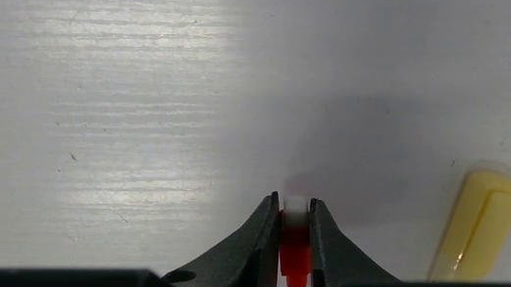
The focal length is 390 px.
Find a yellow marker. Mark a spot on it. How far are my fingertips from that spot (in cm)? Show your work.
Where the fingertips would meet: pixel (297, 206), depth ≈ 14.9 cm
Yellow marker: pixel (486, 208), depth ≈ 16.3 cm
Ahead = object depth - fingertip depth = 16.3 - 14.9 = 1.4 cm
Right of the fingertips ≈ 8.0 cm
Down from the fingertips ≈ 0.2 cm
Total distance = √(ahead² + right² + down²) = √(1.4² + 8.0² + 0.2²) = 8.1 cm
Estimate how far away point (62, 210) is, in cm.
15.6
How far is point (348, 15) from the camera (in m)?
0.145
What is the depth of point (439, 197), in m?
0.173
